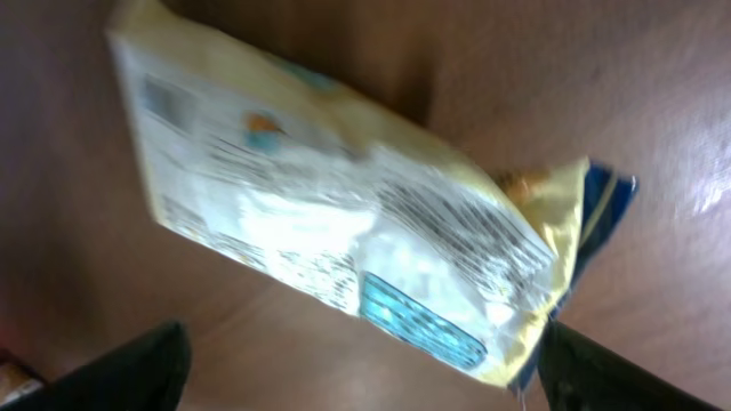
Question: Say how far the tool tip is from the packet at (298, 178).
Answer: 64 mm

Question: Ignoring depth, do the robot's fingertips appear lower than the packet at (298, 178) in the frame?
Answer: yes

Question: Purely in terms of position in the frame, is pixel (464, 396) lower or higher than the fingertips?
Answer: lower

